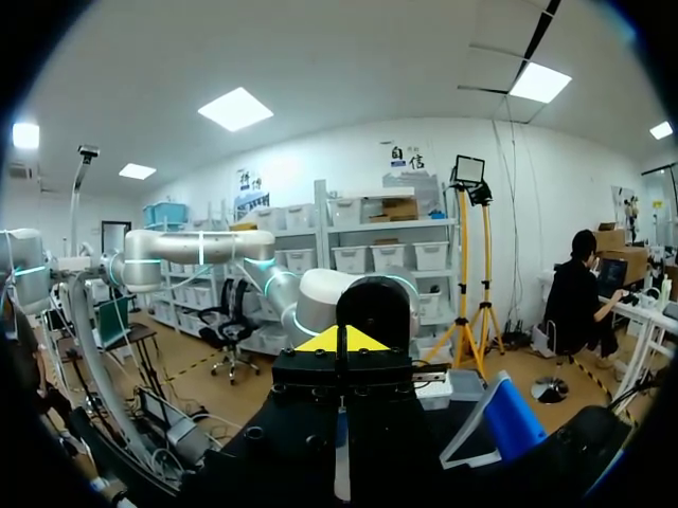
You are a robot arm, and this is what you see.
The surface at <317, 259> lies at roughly 204.3 centimeters from the camera.
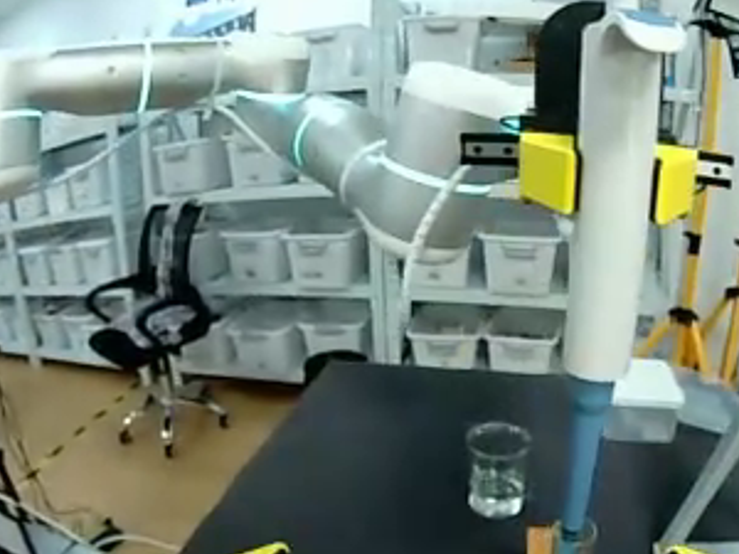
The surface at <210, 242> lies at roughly 235.9 centimeters from the camera.
